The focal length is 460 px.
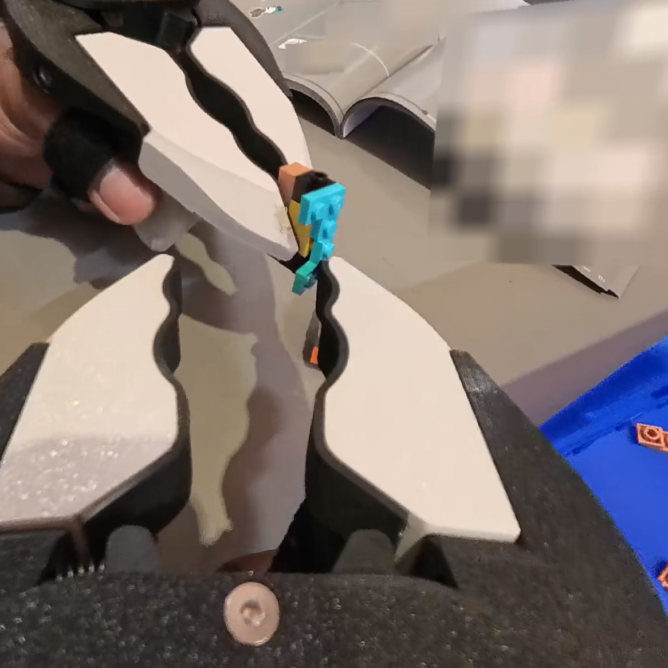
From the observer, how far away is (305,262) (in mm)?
148

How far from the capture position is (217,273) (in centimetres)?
22.1

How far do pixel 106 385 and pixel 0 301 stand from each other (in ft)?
0.541

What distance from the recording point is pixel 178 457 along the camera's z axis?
0.071 meters

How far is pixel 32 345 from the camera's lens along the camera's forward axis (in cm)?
8.2

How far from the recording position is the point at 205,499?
0.173 m

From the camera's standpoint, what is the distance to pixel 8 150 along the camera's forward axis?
15.7 cm

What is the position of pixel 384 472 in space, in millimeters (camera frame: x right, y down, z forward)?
(6, 20, 74)

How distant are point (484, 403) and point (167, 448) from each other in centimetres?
5.6

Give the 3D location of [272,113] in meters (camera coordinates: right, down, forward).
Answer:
(-0.022, -0.078, 0.154)

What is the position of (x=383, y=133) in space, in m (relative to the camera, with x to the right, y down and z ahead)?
(0.029, -0.128, 0.291)

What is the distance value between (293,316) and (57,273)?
0.118 m

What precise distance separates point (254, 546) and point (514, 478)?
12.0cm

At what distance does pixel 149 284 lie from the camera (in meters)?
0.105

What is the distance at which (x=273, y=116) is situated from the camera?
6.01 inches

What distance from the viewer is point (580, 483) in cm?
7.9
